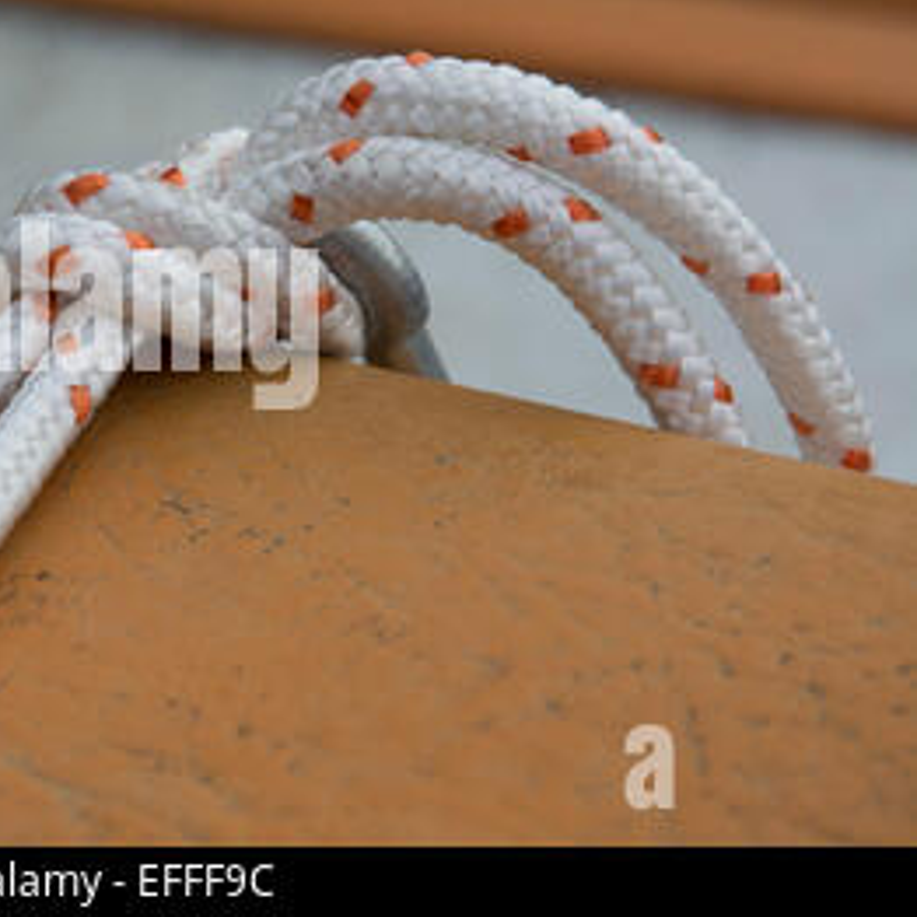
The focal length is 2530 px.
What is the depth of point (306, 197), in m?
0.31
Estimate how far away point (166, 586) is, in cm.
27.3
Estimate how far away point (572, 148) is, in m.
0.30
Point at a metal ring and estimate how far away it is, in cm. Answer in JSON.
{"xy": [386, 295], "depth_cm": 31.7}
